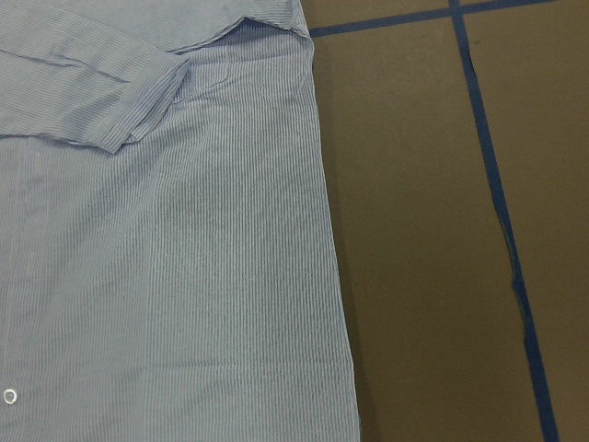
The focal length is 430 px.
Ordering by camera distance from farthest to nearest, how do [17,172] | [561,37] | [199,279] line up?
[17,172], [561,37], [199,279]

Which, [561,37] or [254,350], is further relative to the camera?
[561,37]

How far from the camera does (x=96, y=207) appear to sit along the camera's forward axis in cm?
37.7

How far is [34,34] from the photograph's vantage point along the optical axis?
45.0 cm

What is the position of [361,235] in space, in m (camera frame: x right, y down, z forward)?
(0.053, 0.013, 0.346)

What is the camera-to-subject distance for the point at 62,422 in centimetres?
32.5

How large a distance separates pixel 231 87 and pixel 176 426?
0.956ft

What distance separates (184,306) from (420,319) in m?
0.19

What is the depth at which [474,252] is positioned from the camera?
0.33 m

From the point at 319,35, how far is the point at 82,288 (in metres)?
0.31

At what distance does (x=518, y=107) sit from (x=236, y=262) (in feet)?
0.89

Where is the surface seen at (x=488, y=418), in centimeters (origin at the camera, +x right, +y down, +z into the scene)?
(13.5, 13.9, 29.7)

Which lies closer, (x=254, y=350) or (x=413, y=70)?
(x=254, y=350)

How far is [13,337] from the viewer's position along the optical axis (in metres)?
0.35

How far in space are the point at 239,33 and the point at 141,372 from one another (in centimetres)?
31.7

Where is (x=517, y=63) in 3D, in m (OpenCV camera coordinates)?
(0.194, -0.137, 0.371)

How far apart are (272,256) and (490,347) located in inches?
6.97

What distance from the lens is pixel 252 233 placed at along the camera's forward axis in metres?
0.36

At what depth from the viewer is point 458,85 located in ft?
1.22

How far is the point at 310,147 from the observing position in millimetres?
368

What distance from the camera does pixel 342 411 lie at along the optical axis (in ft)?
1.01

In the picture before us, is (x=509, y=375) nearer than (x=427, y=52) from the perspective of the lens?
Yes

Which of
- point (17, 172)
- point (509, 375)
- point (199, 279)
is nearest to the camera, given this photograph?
point (509, 375)
